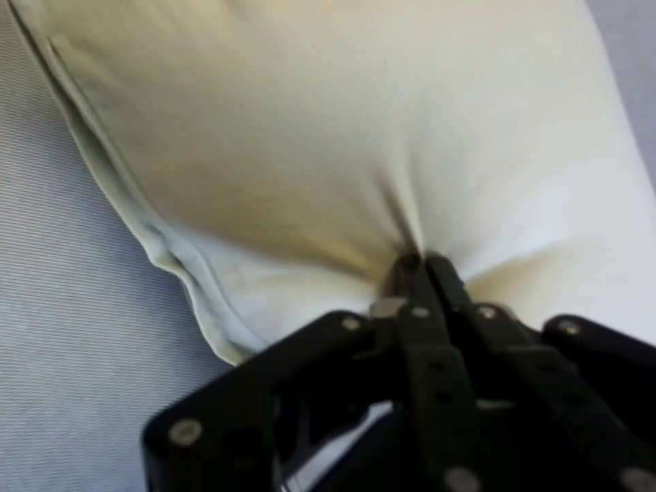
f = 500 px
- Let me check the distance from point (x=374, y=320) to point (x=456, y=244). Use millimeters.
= 61
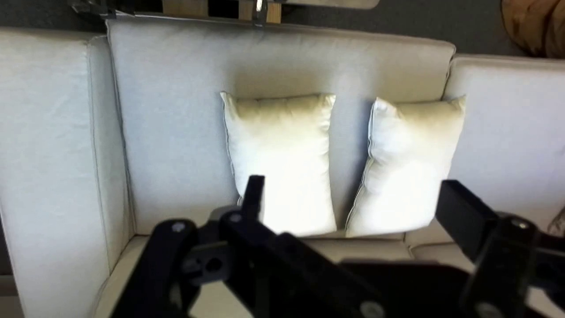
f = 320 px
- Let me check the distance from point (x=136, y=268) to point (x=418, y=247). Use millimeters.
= 1144
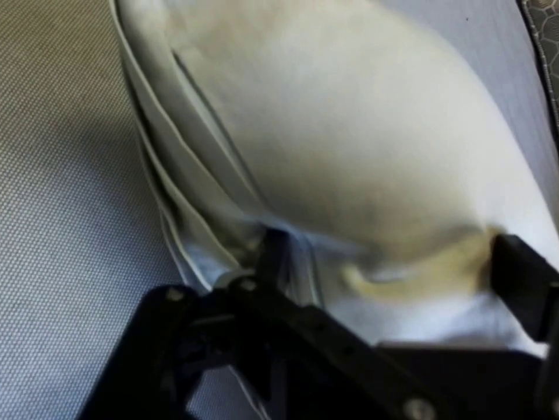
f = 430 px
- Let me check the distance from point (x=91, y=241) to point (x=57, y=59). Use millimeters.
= 90
